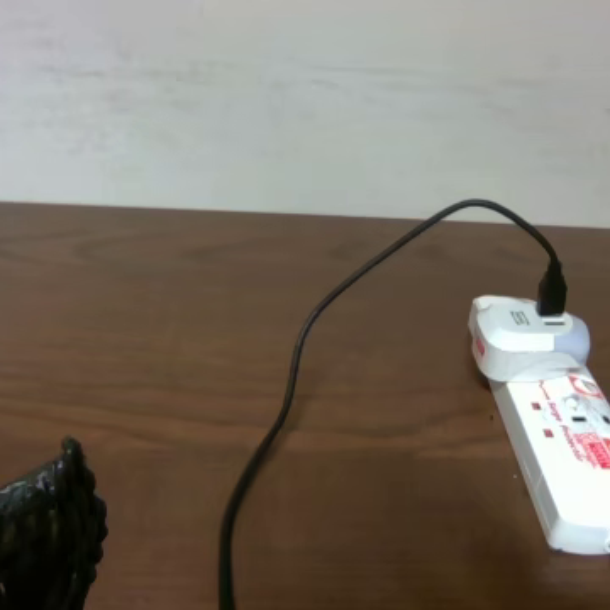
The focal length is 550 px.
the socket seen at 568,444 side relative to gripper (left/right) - right
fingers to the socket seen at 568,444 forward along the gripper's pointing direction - 16.3 centimetres
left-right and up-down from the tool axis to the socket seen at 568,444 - right by 10.9 centimetres, then down by 11.9 centimetres
